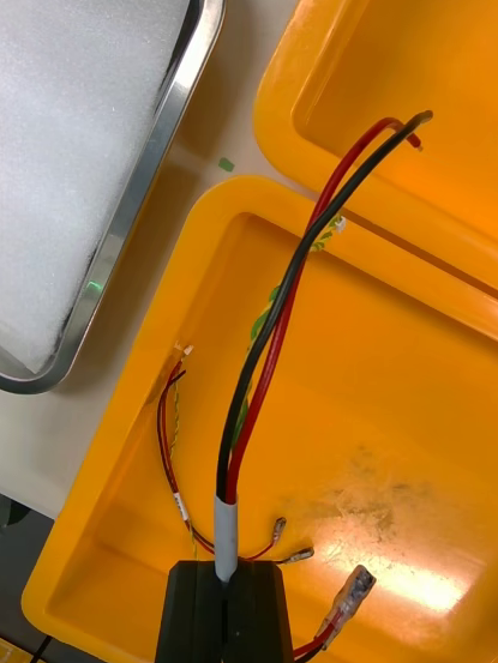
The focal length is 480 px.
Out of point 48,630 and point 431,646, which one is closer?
point 48,630

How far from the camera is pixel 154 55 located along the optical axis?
23.0cm

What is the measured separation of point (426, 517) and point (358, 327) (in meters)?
0.139

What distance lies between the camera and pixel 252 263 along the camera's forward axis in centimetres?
26.6

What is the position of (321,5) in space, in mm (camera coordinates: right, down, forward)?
(25, -114, 169)

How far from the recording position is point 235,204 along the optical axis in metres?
0.193

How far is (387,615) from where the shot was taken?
1.106ft

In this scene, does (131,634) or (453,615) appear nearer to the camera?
(131,634)

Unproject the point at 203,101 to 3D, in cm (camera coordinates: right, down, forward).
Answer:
(-2.4, -11.9, 24.5)

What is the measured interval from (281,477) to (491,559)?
0.151 metres

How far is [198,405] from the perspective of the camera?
0.971ft

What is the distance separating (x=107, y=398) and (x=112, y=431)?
2.99 inches

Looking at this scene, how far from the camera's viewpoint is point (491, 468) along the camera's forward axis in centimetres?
29.3

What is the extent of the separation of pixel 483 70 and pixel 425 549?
283 millimetres

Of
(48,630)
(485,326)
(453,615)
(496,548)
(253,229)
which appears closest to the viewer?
(485,326)

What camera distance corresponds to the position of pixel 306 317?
10.74 inches

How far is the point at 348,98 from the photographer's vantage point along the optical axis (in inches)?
9.31

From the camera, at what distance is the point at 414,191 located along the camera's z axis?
0.247 m

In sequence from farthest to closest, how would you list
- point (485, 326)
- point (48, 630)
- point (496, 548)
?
point (496, 548) → point (48, 630) → point (485, 326)

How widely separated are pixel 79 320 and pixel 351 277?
150mm

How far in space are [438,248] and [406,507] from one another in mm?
188

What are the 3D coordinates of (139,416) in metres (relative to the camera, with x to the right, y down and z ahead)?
(-0.057, 0.044, 0.244)
